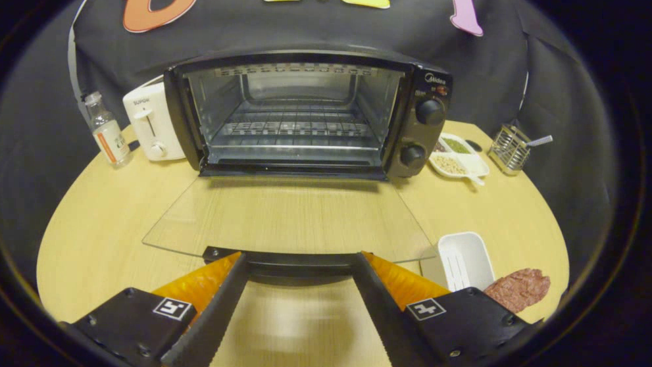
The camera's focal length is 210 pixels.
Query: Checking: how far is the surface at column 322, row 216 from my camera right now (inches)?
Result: Somewhere near 10.4 inches.
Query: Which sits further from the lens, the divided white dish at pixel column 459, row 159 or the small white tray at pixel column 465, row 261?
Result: The divided white dish is farther.
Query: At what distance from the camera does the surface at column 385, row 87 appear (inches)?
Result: Maybe 9.8 inches.
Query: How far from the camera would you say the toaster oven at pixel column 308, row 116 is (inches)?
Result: 14.6 inches from the camera.
